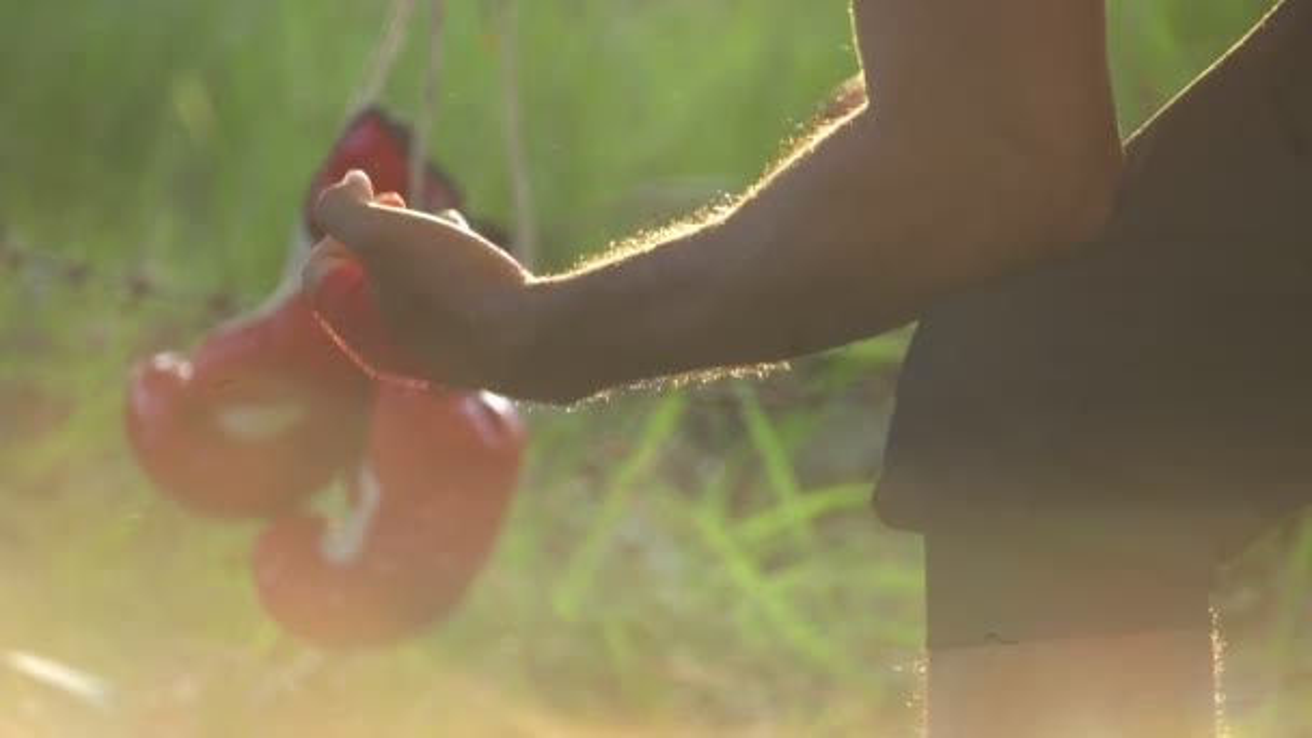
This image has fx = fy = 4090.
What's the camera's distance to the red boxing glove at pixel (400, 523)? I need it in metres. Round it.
2.6 m.
